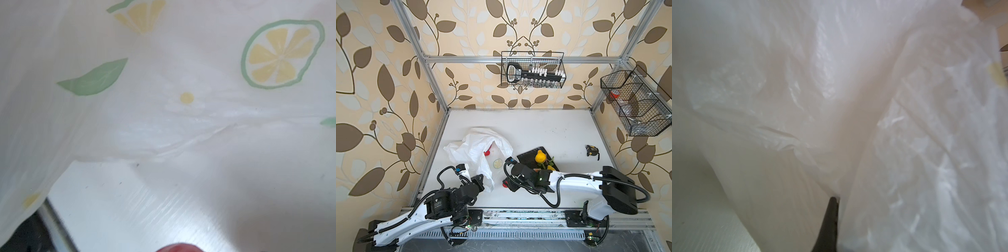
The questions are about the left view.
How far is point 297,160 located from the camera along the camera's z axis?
15.1cm

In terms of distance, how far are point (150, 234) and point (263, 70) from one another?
0.15 m

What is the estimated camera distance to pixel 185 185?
0.18 meters

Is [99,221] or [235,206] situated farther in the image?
[99,221]

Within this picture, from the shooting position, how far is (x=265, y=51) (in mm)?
179

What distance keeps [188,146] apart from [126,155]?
2.34 inches

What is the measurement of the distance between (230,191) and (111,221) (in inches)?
4.29

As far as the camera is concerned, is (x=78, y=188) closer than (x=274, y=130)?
No

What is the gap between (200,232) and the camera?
0.552 feet

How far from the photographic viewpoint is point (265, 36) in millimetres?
182

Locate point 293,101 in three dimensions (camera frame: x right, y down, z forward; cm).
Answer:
(9.4, -1.7, 16.2)

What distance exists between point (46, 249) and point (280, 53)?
26.8cm

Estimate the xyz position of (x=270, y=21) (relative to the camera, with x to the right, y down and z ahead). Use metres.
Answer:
(0.085, -0.079, 0.183)

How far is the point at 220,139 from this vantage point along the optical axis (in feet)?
0.59

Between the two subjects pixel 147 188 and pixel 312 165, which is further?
pixel 147 188

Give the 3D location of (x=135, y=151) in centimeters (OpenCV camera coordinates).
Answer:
(-2.8, 2.2, 20.9)

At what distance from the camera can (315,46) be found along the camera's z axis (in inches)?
6.45

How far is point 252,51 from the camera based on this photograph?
184 millimetres

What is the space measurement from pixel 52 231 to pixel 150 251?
0.355 ft

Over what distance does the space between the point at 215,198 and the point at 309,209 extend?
0.07m

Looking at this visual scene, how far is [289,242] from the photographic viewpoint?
0.464 ft
